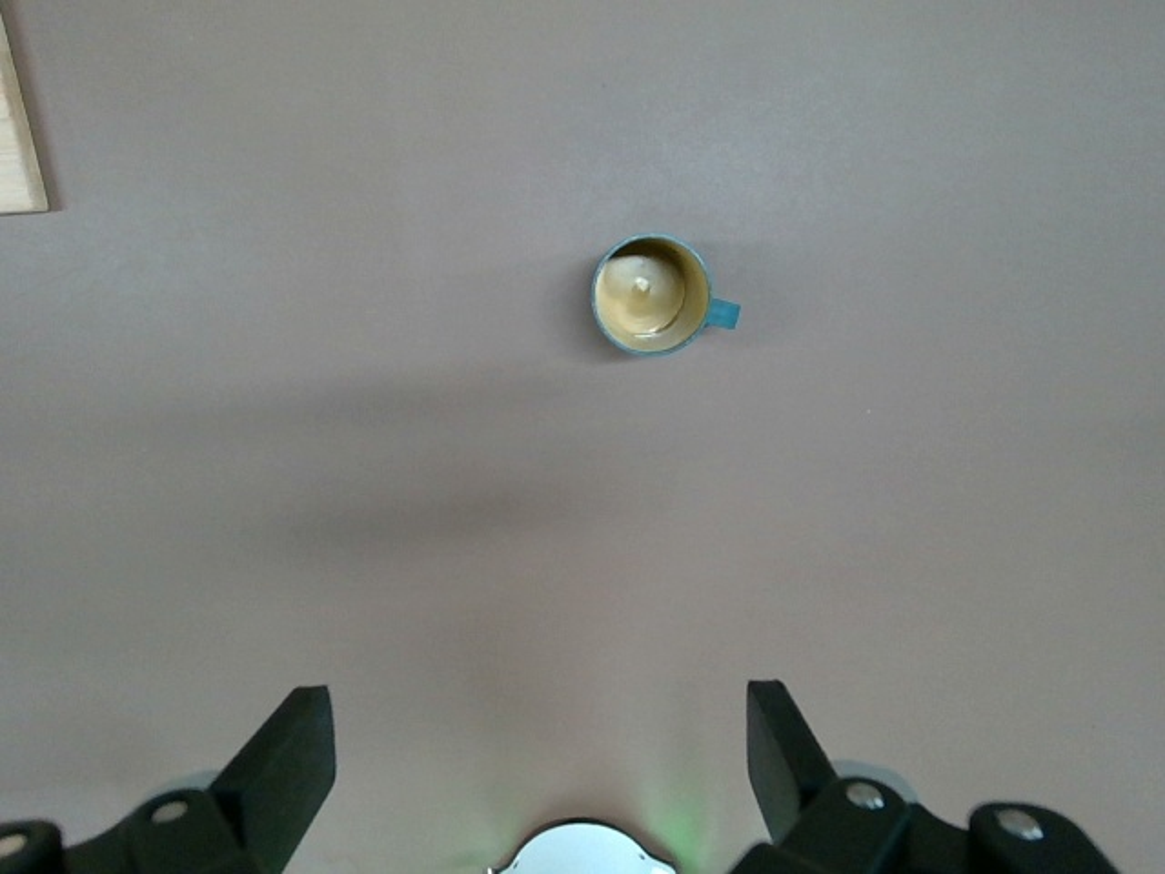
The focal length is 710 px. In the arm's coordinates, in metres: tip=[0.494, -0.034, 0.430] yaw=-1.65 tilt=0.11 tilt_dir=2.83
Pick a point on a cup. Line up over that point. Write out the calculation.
Cup: pixel (652, 301)
Where the gripper would land: (582, 394)
Offset right in the picture ≈ 0.057 m
Offset up in the picture ≈ 0.076 m
Picture right, in the arm's axes = (cos(yaw), sin(yaw)) = (cos(-1.65), sin(-1.65)) = (-0.079, -0.997)
Picture up, in the arm's axes = (-sin(yaw), cos(yaw)) = (0.997, -0.079)
Move = offset right × picture right + offset up × picture up = 0.057 × (-0.079, -0.997) + 0.076 × (0.997, -0.079) = (0.071, -0.063) m
New position = tip + move = (0.494, -0.034) + (0.071, -0.063) = (0.565, -0.097) m
Distance to move = √(0.071² + (-0.063)²) = 0.095 m
Lined up before the move (within 0.02 m)? 0.095 ≥ 0.02, so no
